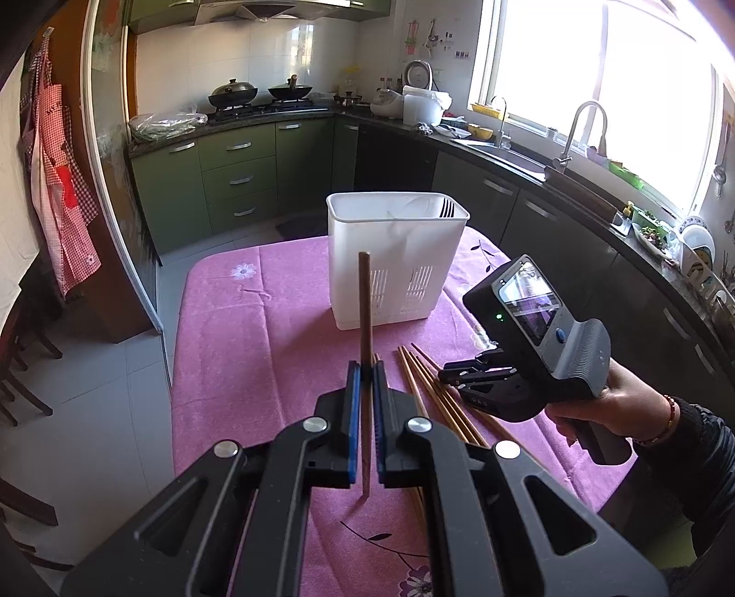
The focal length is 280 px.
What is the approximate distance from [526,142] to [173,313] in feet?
6.79

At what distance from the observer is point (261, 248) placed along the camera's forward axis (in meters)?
0.47

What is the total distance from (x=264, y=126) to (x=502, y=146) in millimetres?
1322

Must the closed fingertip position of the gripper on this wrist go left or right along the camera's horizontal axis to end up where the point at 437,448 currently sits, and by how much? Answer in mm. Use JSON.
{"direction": "right", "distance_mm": 21}

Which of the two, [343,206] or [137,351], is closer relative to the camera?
[343,206]

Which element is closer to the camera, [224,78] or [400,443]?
[400,443]

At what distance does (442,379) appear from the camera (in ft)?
0.98

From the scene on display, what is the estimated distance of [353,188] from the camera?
1686 mm

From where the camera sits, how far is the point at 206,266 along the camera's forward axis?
0.43m

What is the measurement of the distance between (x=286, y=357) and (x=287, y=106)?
1848 mm

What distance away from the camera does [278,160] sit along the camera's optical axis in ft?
5.06

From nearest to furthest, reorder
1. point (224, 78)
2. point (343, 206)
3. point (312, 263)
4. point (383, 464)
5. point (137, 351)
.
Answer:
point (383, 464) < point (343, 206) < point (312, 263) < point (137, 351) < point (224, 78)

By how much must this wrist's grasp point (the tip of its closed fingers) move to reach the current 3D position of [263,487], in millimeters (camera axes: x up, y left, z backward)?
(-10, 24, 76)

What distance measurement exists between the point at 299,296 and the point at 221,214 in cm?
151.9

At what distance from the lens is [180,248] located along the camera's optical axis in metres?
1.53

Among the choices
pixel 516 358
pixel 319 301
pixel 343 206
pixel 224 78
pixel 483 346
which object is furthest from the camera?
pixel 224 78

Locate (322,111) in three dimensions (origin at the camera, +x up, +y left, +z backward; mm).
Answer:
(1193, 260, -1477)

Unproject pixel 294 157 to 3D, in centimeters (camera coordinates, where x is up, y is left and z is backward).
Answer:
(90.7, 44.1, -158.4)

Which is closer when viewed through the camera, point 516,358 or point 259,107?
point 516,358

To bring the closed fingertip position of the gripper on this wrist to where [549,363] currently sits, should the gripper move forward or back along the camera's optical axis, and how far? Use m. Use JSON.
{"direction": "forward", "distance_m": 0.029}

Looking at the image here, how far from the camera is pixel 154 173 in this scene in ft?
3.66

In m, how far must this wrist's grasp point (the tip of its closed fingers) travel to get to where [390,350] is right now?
0.21

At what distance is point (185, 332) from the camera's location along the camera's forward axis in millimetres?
325

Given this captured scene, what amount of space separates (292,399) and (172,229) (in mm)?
1672

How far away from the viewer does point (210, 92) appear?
1.32 m

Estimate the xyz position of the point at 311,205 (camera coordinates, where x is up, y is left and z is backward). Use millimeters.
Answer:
(683, 375, -1920)

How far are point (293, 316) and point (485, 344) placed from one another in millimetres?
263
